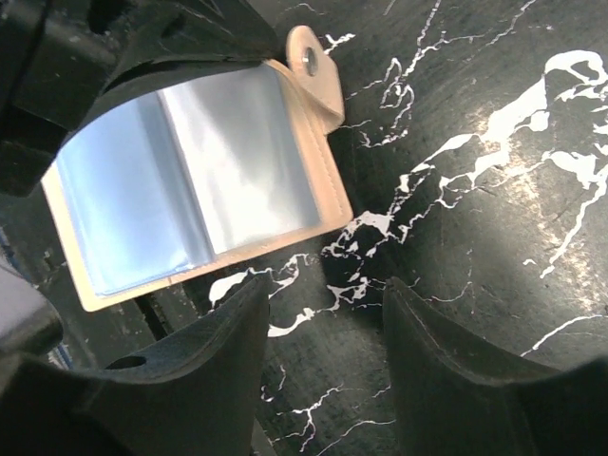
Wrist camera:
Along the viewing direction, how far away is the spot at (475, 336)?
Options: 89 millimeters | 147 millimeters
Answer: 89 millimeters
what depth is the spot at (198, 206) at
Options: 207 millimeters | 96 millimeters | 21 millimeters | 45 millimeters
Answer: 207 millimeters
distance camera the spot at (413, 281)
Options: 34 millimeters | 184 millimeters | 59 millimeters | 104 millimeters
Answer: 184 millimeters
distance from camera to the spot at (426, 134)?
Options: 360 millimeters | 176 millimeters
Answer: 176 millimeters
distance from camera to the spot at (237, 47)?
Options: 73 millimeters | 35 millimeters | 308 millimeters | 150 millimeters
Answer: 150 millimeters
